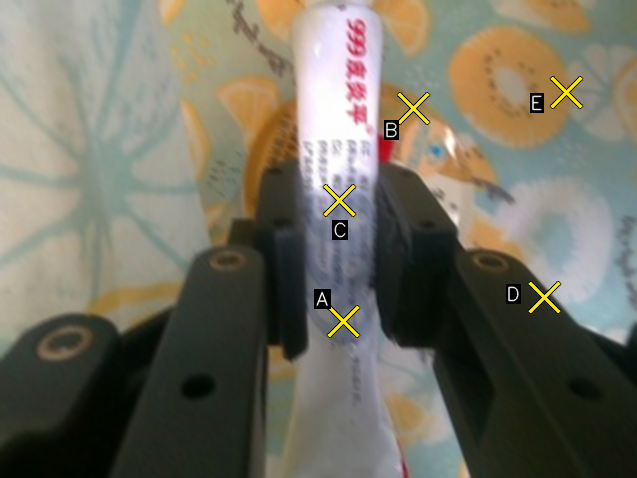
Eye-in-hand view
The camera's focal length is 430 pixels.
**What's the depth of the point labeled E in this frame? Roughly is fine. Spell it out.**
Seventeen centimetres.

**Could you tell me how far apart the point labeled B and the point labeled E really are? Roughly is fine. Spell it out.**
Eight centimetres.

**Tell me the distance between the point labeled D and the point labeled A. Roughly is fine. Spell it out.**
Four centimetres.

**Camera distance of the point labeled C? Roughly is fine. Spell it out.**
Nine centimetres.

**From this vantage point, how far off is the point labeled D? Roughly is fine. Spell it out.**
Seven centimetres.

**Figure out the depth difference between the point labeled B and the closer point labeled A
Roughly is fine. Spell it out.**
Five centimetres.

